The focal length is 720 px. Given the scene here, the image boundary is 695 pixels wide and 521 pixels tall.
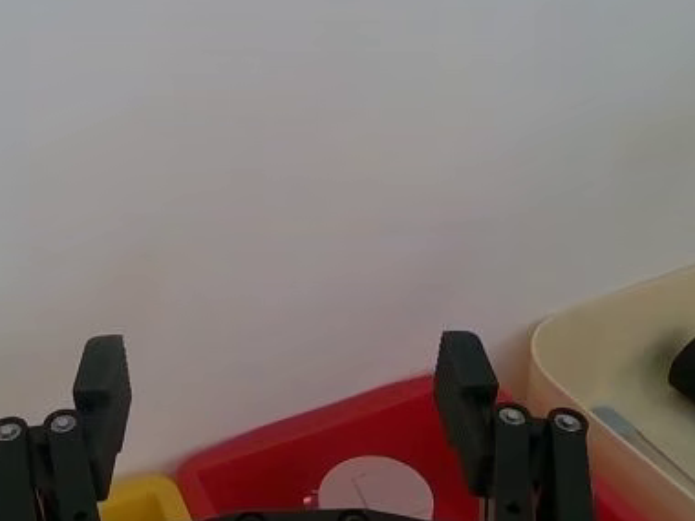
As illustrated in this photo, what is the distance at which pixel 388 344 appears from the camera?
0.388m

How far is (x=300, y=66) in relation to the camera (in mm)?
294

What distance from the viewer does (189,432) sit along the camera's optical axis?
0.331 metres

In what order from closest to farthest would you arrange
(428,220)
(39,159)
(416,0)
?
(39,159) < (416,0) < (428,220)

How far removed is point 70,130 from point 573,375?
362mm

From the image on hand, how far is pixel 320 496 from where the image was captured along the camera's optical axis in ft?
1.039

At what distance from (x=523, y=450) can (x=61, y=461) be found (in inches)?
3.65

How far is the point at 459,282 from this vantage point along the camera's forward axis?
1.319ft

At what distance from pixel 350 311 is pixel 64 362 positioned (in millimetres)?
142

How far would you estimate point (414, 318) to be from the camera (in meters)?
0.393

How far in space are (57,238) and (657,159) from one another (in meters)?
0.330

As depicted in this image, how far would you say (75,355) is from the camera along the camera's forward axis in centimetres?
28.4

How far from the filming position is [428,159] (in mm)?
354

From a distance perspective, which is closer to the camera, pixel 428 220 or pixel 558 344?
pixel 428 220

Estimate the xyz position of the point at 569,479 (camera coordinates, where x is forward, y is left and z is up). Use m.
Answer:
(0.144, -0.043, -0.043)

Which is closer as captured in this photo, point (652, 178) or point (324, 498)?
point (324, 498)

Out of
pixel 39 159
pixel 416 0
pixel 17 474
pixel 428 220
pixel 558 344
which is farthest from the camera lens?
pixel 558 344

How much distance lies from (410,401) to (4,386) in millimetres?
208

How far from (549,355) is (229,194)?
258mm

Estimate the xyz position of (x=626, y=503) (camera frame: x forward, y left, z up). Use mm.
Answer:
(332, -124, -109)

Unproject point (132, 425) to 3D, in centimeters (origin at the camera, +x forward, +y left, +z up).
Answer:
(31.1, 9.6, -7.4)

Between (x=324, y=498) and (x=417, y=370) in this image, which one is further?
(x=417, y=370)

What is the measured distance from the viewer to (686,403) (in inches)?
20.41
